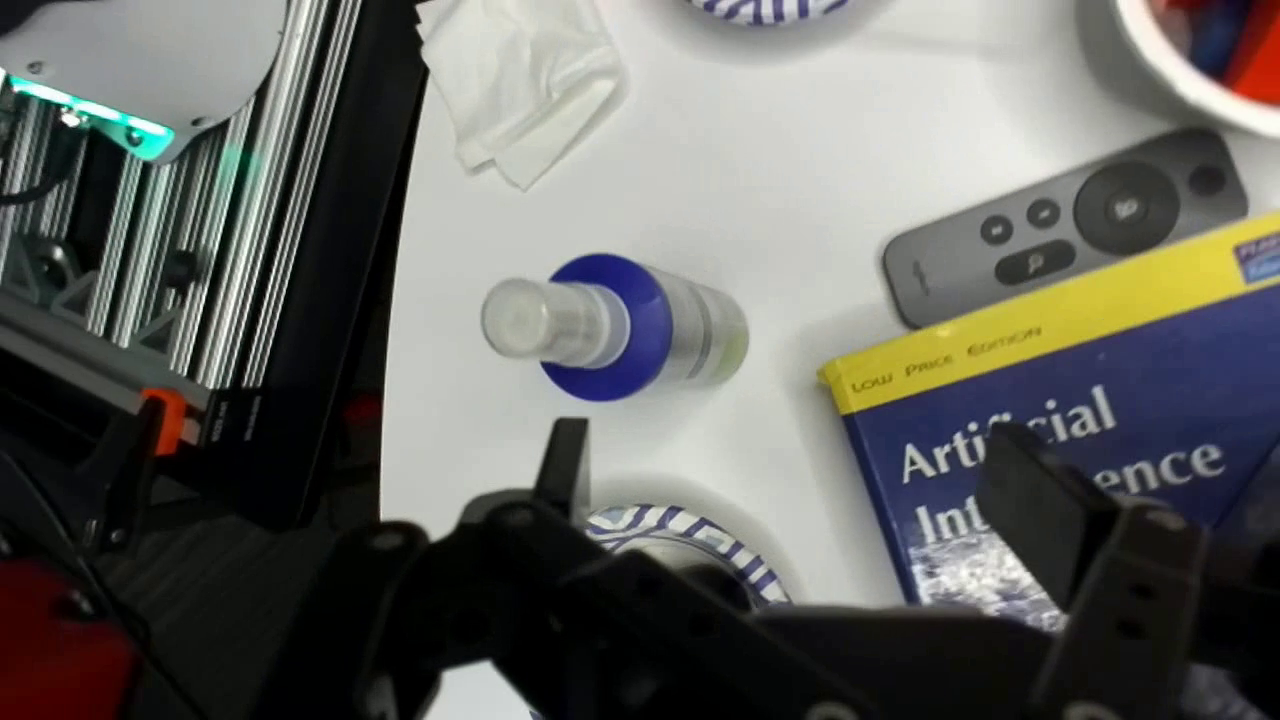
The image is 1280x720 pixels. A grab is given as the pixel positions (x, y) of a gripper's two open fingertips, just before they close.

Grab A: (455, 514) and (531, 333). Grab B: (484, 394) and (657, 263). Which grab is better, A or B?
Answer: B

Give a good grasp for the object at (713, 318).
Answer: [[574, 227], [581, 419]]

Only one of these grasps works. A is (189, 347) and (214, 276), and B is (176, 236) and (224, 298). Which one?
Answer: B

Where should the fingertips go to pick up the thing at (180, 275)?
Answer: [[185, 307], [207, 234]]

